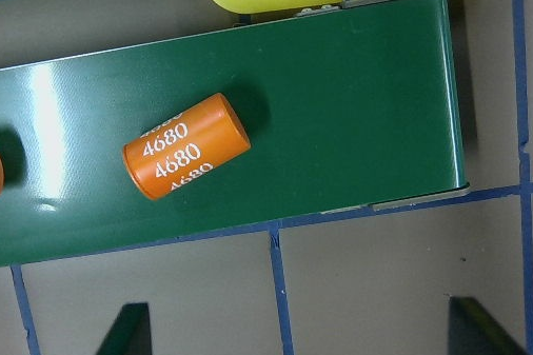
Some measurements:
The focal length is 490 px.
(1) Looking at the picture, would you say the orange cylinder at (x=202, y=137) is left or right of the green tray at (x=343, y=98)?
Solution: left
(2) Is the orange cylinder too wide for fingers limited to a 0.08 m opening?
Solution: No
